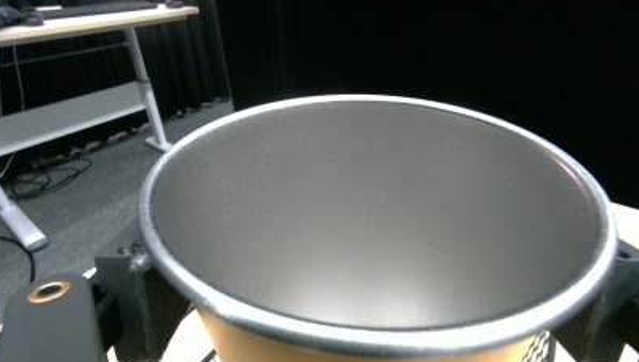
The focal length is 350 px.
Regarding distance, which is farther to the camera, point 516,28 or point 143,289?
point 516,28

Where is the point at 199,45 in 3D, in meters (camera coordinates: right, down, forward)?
(-0.763, -0.860, 2.192)

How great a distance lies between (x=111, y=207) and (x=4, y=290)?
46.8cm

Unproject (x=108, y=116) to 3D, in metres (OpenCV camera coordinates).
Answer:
(-1.089, -0.334, 1.775)

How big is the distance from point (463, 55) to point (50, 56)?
1684 mm

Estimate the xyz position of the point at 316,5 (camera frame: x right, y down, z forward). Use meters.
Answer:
(-0.012, -0.672, 1.321)

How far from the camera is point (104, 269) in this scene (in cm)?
7.3

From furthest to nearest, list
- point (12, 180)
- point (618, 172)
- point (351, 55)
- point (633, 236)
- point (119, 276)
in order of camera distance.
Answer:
point (12, 180) → point (351, 55) → point (618, 172) → point (633, 236) → point (119, 276)

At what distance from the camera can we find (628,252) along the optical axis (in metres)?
0.07

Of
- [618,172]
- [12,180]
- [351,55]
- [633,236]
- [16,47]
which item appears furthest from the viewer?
[12,180]

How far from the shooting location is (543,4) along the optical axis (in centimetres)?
84.2

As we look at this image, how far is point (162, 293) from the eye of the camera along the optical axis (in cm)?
7.9

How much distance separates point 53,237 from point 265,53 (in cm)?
113.1

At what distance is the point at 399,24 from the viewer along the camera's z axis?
43.87 inches

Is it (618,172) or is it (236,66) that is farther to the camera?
(236,66)

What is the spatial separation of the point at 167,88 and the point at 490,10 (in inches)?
74.52

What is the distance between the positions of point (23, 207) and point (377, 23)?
171.7cm

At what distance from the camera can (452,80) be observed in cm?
104.3

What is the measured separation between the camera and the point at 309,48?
1.41m

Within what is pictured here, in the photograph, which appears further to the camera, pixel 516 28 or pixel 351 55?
pixel 351 55

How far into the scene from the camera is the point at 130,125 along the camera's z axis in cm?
219.8

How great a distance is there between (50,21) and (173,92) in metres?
0.96

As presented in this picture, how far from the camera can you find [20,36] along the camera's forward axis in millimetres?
1076
